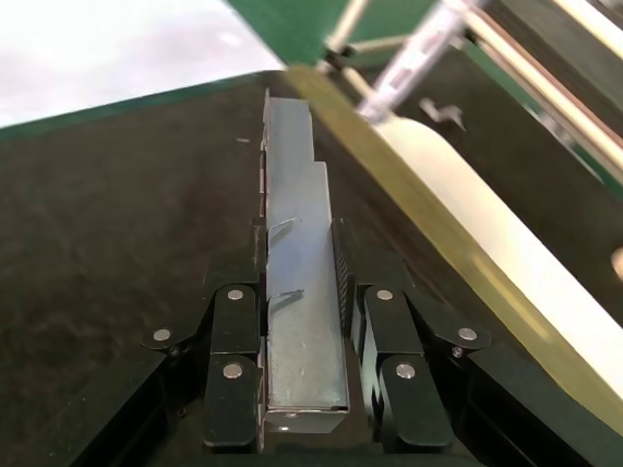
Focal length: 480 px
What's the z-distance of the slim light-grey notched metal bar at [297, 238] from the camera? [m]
That's 0.159 metres.
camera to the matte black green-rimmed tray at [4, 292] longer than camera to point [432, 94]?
no
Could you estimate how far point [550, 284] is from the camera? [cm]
About 48.5 centimetres from the camera.
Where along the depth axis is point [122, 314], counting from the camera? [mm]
It's roughly 243 millimetres from the lens.
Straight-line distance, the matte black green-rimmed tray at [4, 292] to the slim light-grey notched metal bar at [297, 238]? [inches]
My estimate is 6.4 inches.
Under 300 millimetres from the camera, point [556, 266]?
no
